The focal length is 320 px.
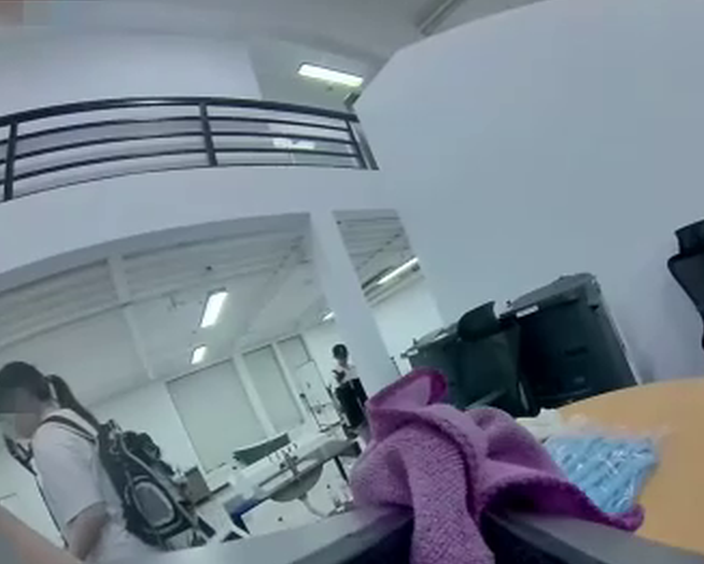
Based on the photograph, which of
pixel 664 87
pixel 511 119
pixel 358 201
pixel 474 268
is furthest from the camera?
pixel 358 201

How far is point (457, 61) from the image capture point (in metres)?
2.391

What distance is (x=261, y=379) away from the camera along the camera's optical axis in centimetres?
513.3

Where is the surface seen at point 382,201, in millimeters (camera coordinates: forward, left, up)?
(3195, -270, 783)

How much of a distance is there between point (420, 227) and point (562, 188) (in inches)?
52.84

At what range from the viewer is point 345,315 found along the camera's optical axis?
2600mm

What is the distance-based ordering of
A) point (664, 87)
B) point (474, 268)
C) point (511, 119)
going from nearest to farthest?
1. point (664, 87)
2. point (511, 119)
3. point (474, 268)

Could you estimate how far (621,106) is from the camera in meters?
1.499

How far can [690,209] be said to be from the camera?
124.2 centimetres

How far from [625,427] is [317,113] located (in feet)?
12.286

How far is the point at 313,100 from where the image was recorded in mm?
5296

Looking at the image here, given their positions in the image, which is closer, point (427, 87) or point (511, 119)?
point (511, 119)

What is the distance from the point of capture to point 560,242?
1928mm

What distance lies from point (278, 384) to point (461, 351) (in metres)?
4.035

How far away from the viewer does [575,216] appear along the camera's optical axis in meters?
1.825

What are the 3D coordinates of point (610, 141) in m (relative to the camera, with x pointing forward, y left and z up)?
(1.584, -1.521, 0.982)

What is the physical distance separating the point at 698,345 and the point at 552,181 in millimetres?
1473

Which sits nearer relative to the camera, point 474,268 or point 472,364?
point 472,364

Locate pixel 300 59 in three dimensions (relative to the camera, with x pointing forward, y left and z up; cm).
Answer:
(467.4, 91.1, 327.6)

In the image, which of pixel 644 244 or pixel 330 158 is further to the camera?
pixel 330 158

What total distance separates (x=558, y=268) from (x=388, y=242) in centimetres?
293.1

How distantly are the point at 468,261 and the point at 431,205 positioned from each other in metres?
0.616

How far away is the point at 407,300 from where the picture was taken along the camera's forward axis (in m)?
5.652
